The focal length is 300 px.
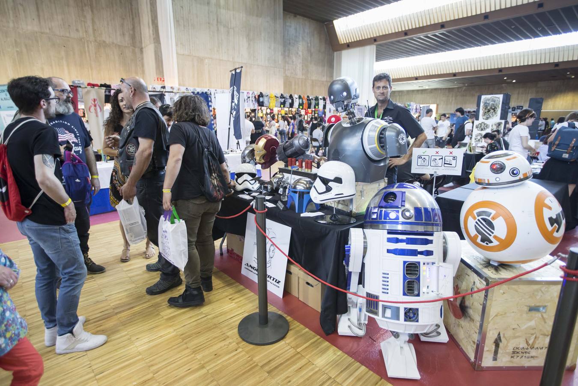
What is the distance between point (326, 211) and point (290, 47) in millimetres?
11398

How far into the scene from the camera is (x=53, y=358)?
6.50ft

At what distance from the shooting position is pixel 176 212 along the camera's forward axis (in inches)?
89.2

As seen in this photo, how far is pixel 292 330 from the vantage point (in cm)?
225

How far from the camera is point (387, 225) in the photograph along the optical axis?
169 cm

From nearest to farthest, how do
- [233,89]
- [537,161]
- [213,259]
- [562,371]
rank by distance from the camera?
1. [562,371]
2. [213,259]
3. [233,89]
4. [537,161]

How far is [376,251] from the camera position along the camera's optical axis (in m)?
1.71

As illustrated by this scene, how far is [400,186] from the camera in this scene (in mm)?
1758

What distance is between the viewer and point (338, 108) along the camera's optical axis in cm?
247

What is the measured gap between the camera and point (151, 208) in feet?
8.49

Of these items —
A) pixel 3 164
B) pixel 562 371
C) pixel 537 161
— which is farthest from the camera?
pixel 537 161

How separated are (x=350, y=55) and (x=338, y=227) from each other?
12601 millimetres

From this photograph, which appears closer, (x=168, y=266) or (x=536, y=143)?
(x=168, y=266)

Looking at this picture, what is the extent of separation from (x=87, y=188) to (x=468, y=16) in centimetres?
1067

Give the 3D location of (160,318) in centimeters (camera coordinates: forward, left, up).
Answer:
(240, 102, -99)

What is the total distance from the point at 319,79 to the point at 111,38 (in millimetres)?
8055

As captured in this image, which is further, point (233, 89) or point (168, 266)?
point (233, 89)

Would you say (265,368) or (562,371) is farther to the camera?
(265,368)

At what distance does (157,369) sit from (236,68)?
482cm

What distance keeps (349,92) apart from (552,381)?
6.66ft

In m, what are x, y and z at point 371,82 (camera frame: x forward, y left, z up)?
(12.66, -3.44, 4.62)

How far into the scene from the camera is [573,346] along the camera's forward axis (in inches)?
71.7

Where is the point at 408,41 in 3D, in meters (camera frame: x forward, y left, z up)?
(12.60, -4.95, 6.28)
